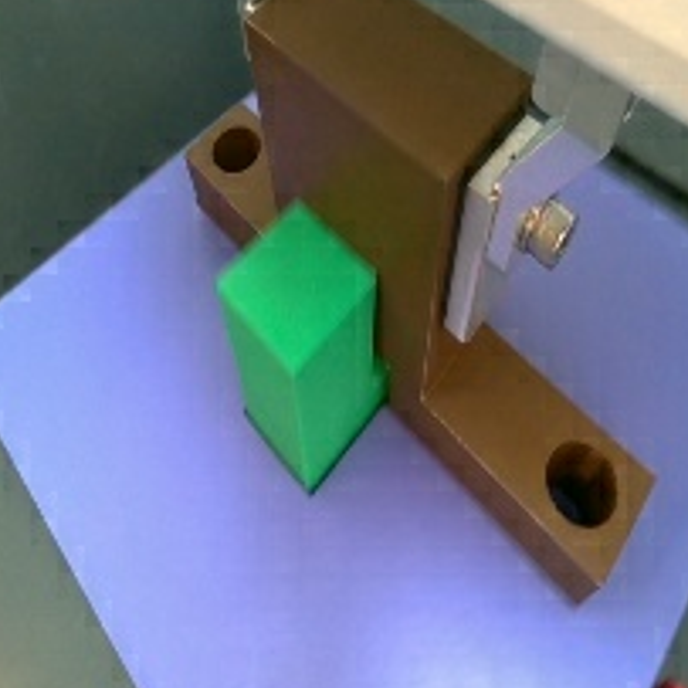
In the actual world, the green block at (296, 337) is how far from the spot at (11, 157), in mm? Leave out the unit.
=> 204
Determine whether the green block at (296, 337) is positioned farther from the camera than the spot at (510, 449).
=> No.
Is the distance from the camera to the spot at (11, 157) smaller than the distance from the camera to the spot at (11, 438)?
=> No.
How far does the spot at (249, 367) lie from the point of view of this shot, in mm? Leave out the unit.
=> 150
How much depth separates the spot at (527, 486) from the spot at (164, 5), in mm? Leave out the unit.
=> 135
distance the spot at (164, 5) and the spot at (527, 486)
(Unit: mm) Leave out the unit.
=> 261
I want to know how far the spot at (306, 571) is from the camera. (Unit: mm) Leave out the unit.
=> 159
